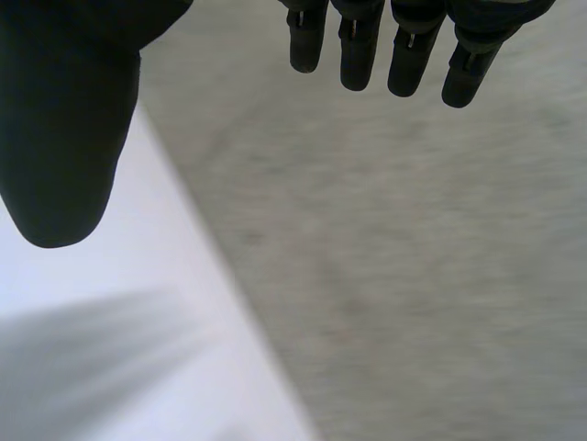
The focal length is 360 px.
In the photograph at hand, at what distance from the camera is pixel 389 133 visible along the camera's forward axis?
58.5 cm

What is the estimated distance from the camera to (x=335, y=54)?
0.61 metres

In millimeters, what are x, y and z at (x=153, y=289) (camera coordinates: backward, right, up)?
(-410, -155, -82)

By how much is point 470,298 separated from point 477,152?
221 mm

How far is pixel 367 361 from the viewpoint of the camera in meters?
0.57

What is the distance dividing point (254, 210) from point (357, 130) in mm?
220

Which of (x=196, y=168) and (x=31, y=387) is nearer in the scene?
(x=31, y=387)

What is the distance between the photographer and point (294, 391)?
59.1cm

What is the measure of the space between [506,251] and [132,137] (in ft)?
2.01

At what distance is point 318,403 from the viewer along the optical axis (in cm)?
58.1

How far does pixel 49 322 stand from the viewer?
0.27m

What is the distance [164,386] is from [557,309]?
0.53 meters

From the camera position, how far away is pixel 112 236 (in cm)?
39.6

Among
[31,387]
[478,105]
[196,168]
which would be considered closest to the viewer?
[31,387]

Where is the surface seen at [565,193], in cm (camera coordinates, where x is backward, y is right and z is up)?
(-52.2, 40.2, 3.5)

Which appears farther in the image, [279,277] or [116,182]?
[279,277]

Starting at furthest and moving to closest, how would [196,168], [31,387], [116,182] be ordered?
[196,168] > [116,182] > [31,387]

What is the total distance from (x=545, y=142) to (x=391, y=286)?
31.3cm

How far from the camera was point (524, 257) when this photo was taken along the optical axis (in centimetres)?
52.9

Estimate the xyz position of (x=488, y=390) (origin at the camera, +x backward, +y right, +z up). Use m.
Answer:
(-0.527, 0.292, -0.255)

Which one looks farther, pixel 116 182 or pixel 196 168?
pixel 196 168

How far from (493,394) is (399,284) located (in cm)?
20.5

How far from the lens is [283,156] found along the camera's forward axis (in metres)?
0.62
